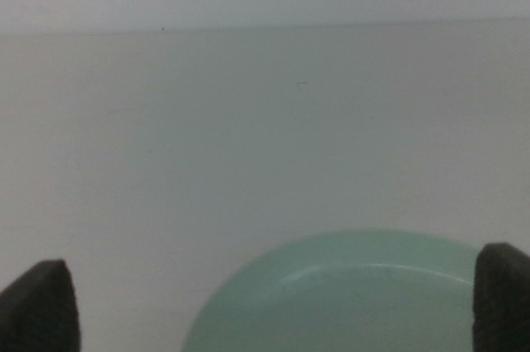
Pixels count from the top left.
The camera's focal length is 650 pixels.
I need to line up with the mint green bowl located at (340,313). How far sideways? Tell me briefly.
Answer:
3 centimeters right or so.
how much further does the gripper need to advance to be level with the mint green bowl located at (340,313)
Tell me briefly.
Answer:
Something like 16 centimeters.
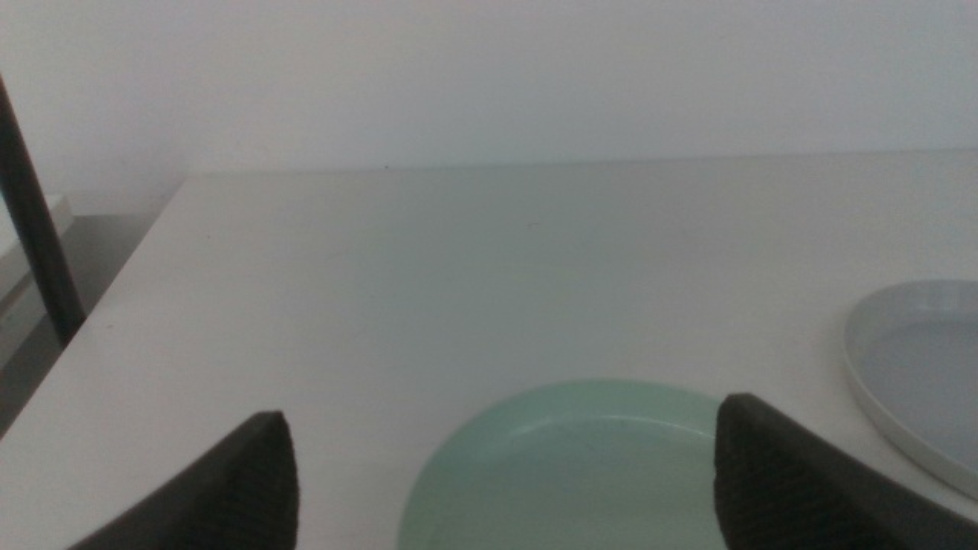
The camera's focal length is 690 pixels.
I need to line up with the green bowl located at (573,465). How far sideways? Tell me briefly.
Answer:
3 centimeters right or so.
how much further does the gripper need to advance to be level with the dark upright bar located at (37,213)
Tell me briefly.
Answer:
Something like 30 centimeters.
